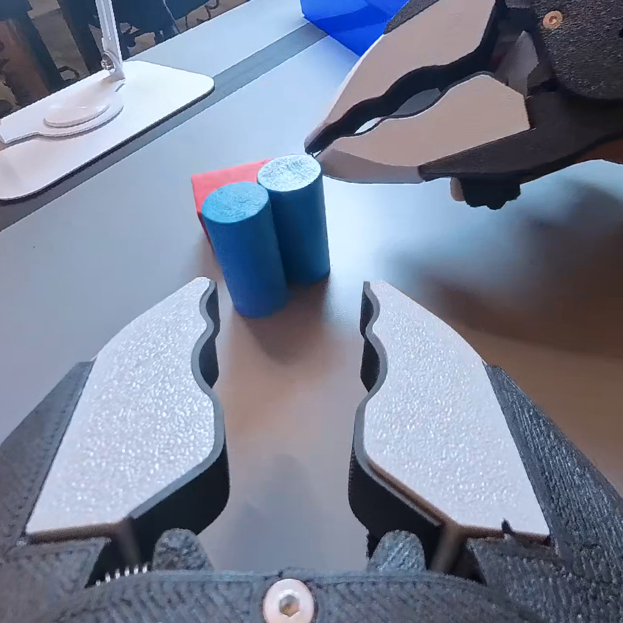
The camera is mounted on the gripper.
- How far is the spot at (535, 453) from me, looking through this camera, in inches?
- 3.0 in.
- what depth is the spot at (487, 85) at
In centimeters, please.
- 16.5 cm.
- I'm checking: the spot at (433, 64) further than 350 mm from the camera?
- No.
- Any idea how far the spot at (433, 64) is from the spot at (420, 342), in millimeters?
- 129 mm.
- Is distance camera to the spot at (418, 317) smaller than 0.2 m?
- Yes.
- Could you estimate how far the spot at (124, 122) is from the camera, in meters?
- 0.379 m.
